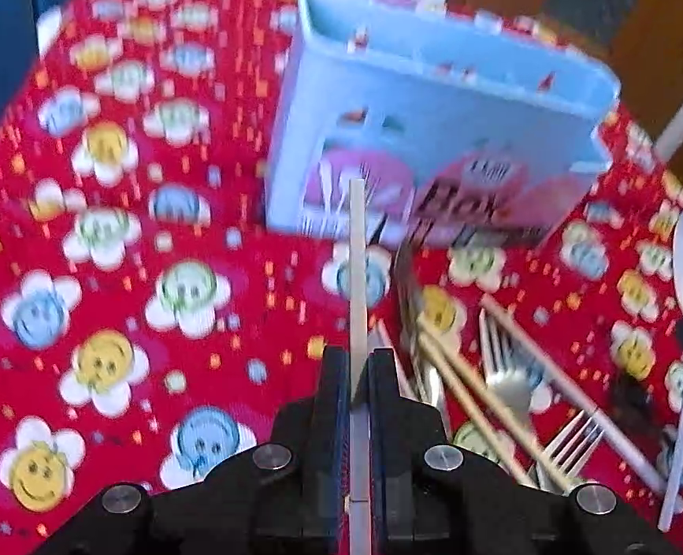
the knife at (405,295) distance to camera (cm): 24.8
sensor-to-red smiley tablecloth at (98,296) distance (cm): 21.1
estimated depth of point (436,453) (cm): 8.4
the black spoon at (630,398) observed depth (cm): 23.4
nearest pick (point (196,303), the white chopstick at (354,248)): white chopstick at (354,248)
nearer to lens (the light-blue utensil box at (445,122) / point (118,48)): light-blue utensil box at (445,122)
the white chopstick at (354,248) / the light-blue utensil box at (445,122) distance (cm): 9.2
